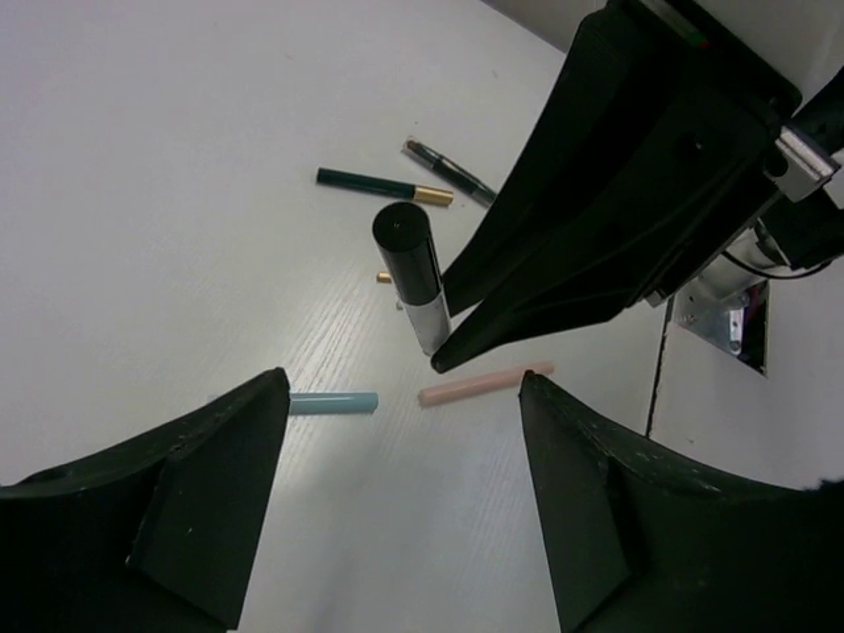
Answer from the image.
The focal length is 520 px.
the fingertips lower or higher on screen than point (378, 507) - Higher.
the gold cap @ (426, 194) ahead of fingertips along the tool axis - 0.334 metres.
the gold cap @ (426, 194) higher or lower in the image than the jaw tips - Higher.
